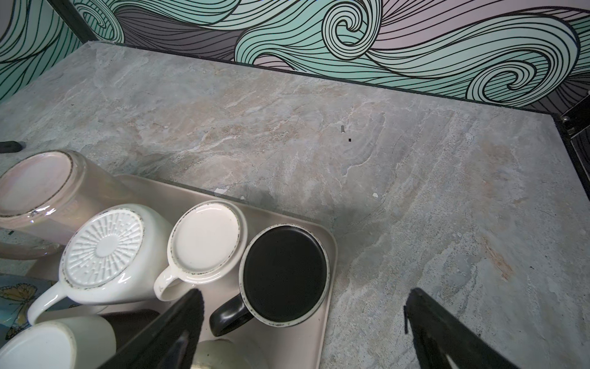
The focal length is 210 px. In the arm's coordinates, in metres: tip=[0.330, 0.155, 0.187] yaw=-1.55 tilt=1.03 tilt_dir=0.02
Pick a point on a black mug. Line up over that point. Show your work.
Black mug: pixel (284, 274)
Going straight down, the gripper lands at: (301, 309)
Offset right in the image ≈ -0.015 m
Offset up in the image ≈ 0.024 m
Image right, in the arm's axes = (cos(yaw), sin(yaw)) = (cos(-1.55), sin(-1.55)) = (0.021, -1.000)
Image up, in the arm's axes = (-sin(yaw), cos(yaw)) = (1.000, 0.021)
Move = offset right × image right + offset up × image up = -0.015 × (0.021, -1.000) + 0.024 × (1.000, 0.021) = (0.024, 0.016) m
New position = tip + move = (0.330, 0.155) + (0.024, 0.016) = (0.354, 0.171) m
Distance to move = √(0.024² + 0.016²) = 0.029 m
Lined up before moving (within 0.02 m)? 0.029 ≥ 0.02, so no
